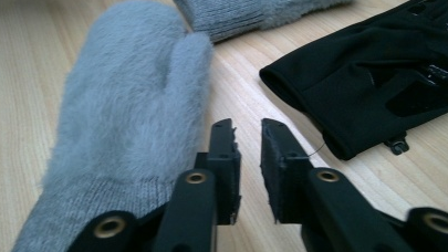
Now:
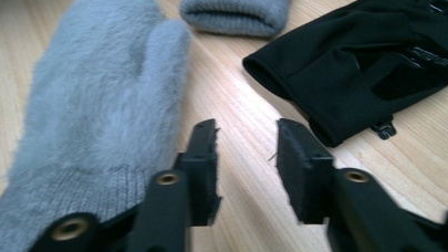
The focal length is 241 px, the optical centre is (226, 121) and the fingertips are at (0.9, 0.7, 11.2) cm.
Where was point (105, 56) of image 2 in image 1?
[133, 69]
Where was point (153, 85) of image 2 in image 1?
[178, 98]
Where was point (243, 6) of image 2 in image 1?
[261, 20]
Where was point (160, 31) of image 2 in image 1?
[185, 44]
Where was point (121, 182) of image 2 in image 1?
[152, 193]
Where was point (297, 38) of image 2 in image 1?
[313, 51]
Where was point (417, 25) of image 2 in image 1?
[433, 44]
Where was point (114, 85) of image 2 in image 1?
[142, 97]
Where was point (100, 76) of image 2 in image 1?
[129, 88]
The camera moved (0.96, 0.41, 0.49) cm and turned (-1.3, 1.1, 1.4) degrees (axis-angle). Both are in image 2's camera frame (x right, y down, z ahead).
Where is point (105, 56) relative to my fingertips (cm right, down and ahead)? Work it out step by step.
Match in image 1: (133, 69)
Lens distortion: small
With the camera's turn undone = (133, 69) rotated by (1.3, -1.1, -1.4) degrees = (126, 65)
Parallax in x = 126 - 105 = 21 px
Pixels from centre = 126 - 226 = -100 px
Depth = (focal length * move right - pixels from centre * move ahead) / parallax = (241 * 0.96 - (-100) * 0.49) / 21 = (231.36 - (-49)) / 21 = 280.36 / 21 = 13.4 cm
Right of the camera = (x - centre x) * depth / focal length = (105 - 226) * 13.4 / 241 = -6.7 cm
Down from the camera = (y - centre y) * depth / focal length = (56 - 121) * 13.4 / 241 = -3.6 cm
Offset = (right, down, depth) - fingertips = (-6.7, -3.6, 13.4) - (0.9, 0.7, 11.2) = (-7.6, -4.3, 2.2) cm
Between the fingers? no
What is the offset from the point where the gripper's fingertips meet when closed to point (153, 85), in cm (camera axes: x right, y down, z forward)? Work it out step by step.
Match in image 1: (178, 98)
Lens distortion: small
With the camera's turn undone = (178, 98) rotated by (1.3, -1.1, -1.4) degrees = (172, 94)
Parallax in x = 172 - 153 = 19 px
Pixels from centre = 172 - 226 = -54 px
Depth = (focal length * move right - pixels from centre * move ahead) / parallax = (241 * 0.96 - (-54) * 0.49) / 19 = (231.36 - (-26.46)) / 19 = 257.82 / 19 = 13.6 cm
Right of the camera = (x - centre x) * depth / focal length = (153 - 226) * 13.6 / 241 = -4.1 cm
Down from the camera = (y - centre y) * depth / focal length = (85 - 121) * 13.6 / 241 = -2.0 cm
Offset = (right, down, depth) - fingertips = (-4.1, -2.0, 13.6) - (0.9, 0.7, 11.2) = (-5.0, -2.7, 2.4) cm
Between the fingers? no
